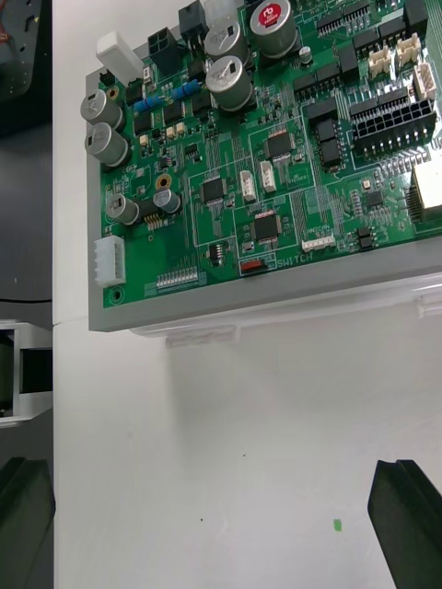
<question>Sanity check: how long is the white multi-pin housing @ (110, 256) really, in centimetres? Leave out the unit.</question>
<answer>2.4</answer>
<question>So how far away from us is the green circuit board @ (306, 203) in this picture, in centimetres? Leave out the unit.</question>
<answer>14.8</answer>
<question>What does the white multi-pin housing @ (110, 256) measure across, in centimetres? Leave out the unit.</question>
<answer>1.4</answer>
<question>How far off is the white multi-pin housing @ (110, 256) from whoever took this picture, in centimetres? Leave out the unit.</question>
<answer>17.7</answer>
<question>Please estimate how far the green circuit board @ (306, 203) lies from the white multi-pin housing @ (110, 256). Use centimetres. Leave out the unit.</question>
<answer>9.5</answer>
